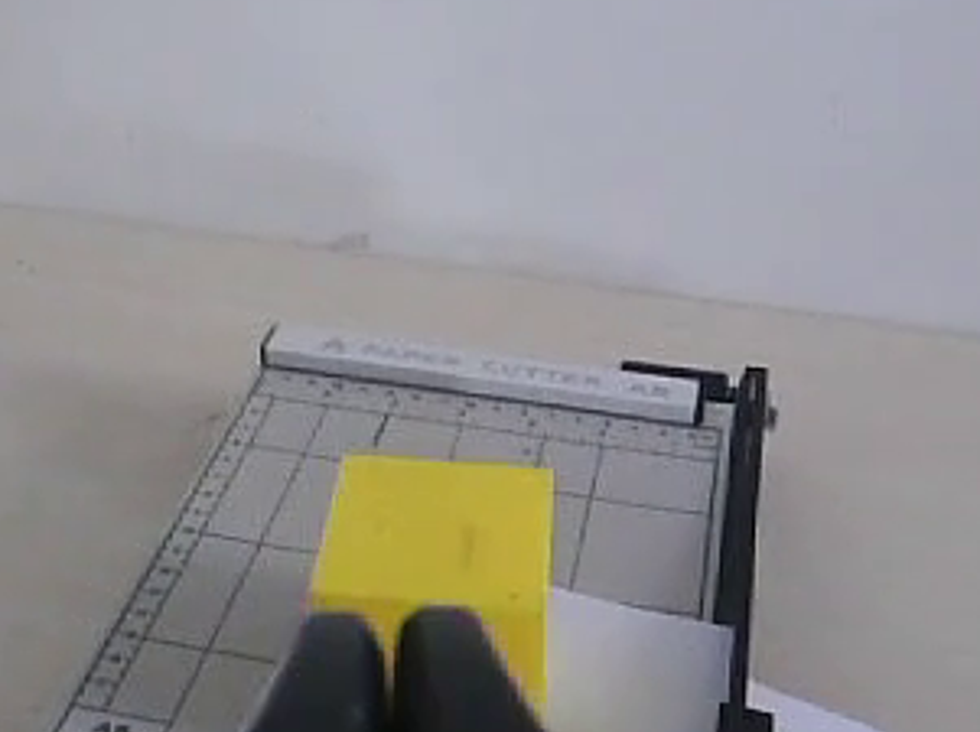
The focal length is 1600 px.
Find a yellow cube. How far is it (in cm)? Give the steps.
Pixel: (421, 535)
Edges: (312, 570), (549, 588)
Size in pixels = √((549 − 312)² + (588 − 570)²) = 238 px
Real size ≈ 6.0 cm
Distance from the camera = focal length × real size / size in pixels = 1600 × 6.0 / 238 = 40.3 cm
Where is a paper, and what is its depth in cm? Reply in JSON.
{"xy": [639, 681], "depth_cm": 46.0}
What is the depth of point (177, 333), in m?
0.696
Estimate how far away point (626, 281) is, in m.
0.728
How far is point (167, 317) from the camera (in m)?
0.710
